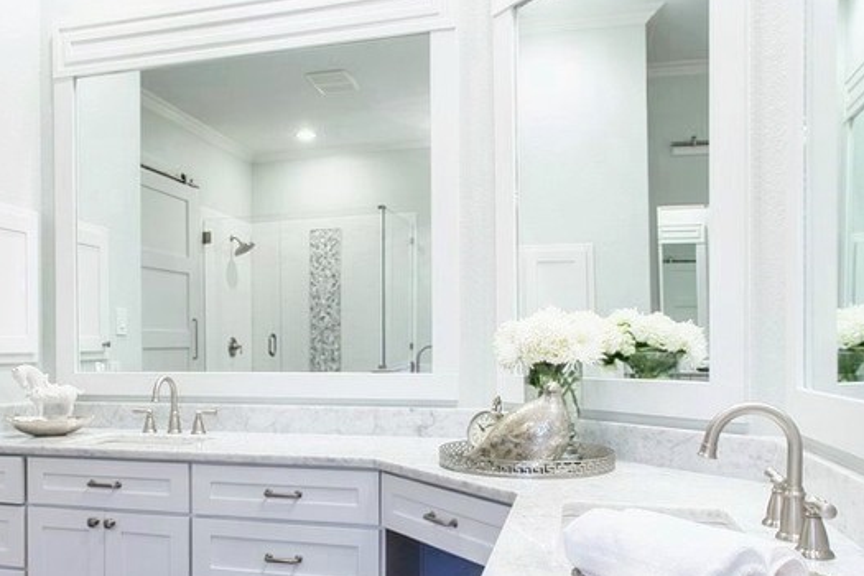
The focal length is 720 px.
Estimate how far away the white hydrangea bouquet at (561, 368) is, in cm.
183.6
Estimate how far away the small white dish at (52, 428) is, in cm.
244.3
